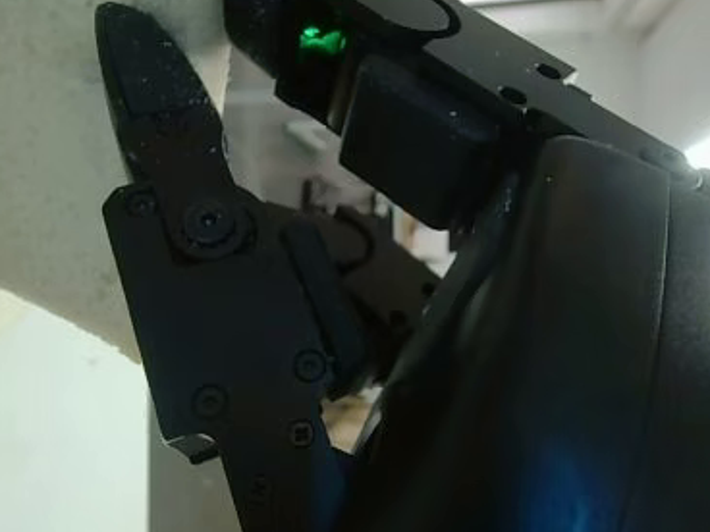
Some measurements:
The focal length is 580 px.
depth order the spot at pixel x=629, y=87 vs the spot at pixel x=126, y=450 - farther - the spot at pixel x=629, y=87
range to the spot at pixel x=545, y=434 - 5.3 cm
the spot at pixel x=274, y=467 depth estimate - 7.0 cm
